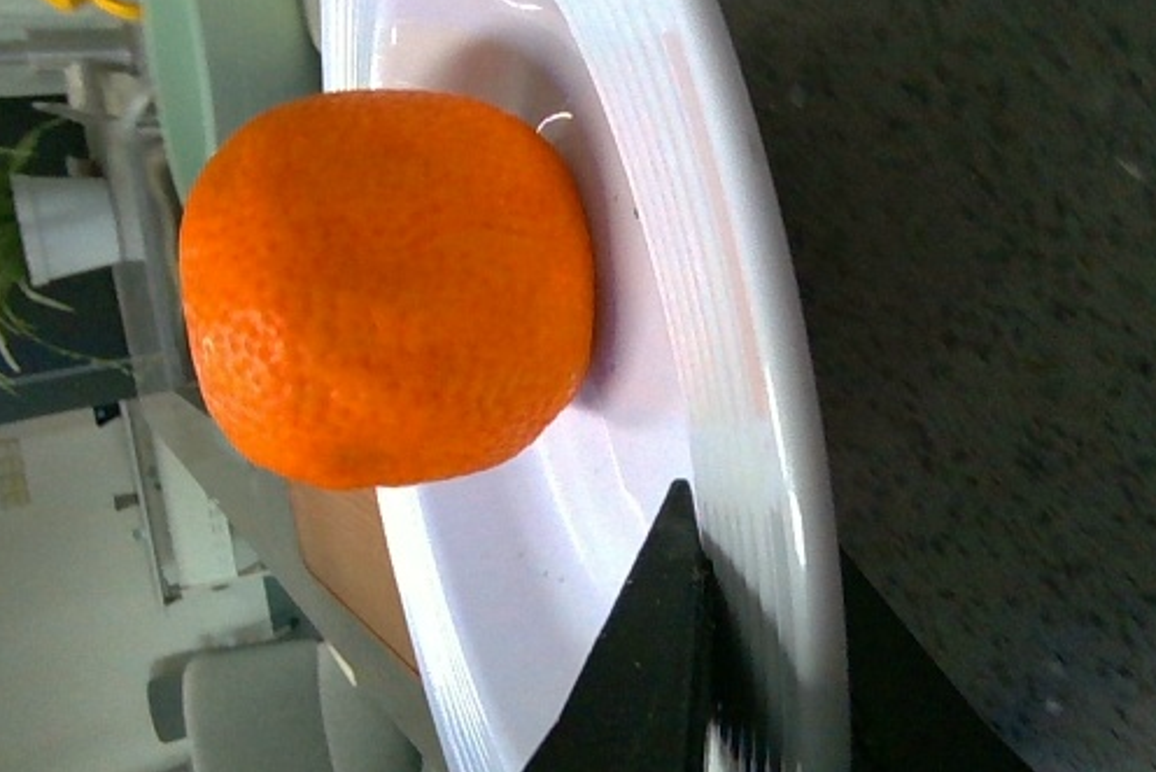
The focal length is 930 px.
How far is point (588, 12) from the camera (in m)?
0.09
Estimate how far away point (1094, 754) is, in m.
0.14
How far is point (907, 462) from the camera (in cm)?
15.6
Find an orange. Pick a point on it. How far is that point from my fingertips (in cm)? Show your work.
Where the fingertips would meet: at (703, 509), depth ≈ 10.0 cm
Orange: at (388, 255), depth ≈ 13.4 cm
Ahead = object depth - fingertip depth = 13.4 - 10.0 = 3.4 cm
Right of the fingertips ≈ -4.3 cm
Down from the fingertips ≈ -2.9 cm
Total distance = √(ahead² + right² + down²) = √(3.4² + (-4.3)² + (-2.9)²) = 6.2 cm
